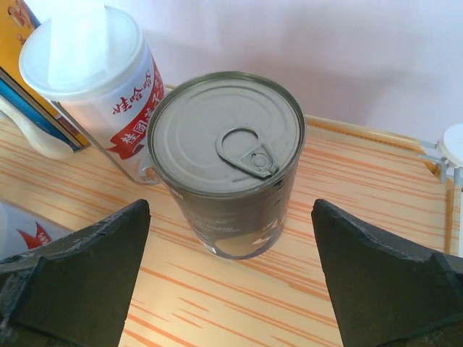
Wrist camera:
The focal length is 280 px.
Q: Figure out the distance from the fingertips to the white-labelled can @ (24, 230). In metres, please. Tell me briefly.
A: The fingertips are 0.093 m from the white-labelled can @ (24, 230).
